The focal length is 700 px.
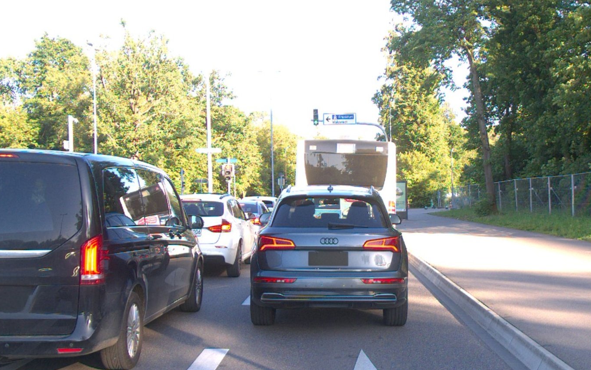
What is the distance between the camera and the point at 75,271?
18.1 feet

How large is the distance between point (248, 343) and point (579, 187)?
25.0 metres

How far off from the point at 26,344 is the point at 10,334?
0.63 ft

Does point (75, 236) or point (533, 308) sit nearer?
point (75, 236)

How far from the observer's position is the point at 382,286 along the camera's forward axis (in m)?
7.56

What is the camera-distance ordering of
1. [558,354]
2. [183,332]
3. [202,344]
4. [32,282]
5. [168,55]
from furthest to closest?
[168,55], [183,332], [202,344], [558,354], [32,282]

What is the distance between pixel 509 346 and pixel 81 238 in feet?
14.3

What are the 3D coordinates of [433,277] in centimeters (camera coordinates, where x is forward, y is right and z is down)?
(1313, 262, 168)

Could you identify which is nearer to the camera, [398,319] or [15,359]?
[15,359]

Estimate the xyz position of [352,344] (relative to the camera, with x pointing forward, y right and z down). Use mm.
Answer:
(7429, 603, 1609)

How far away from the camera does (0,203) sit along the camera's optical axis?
549 cm

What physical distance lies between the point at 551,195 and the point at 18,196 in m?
30.8

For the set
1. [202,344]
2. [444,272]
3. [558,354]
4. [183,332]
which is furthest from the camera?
[444,272]

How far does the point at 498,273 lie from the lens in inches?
474

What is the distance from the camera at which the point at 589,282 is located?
10400 millimetres

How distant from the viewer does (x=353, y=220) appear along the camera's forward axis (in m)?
7.76

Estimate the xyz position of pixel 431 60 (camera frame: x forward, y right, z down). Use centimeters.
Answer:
(3691, 722, -628)

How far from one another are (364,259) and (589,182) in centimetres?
2419

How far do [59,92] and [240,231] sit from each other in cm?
7368

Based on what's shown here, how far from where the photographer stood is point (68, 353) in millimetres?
5436

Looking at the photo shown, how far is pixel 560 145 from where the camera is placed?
37.0 meters

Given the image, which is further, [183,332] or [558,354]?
[183,332]

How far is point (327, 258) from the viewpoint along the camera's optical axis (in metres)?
7.64
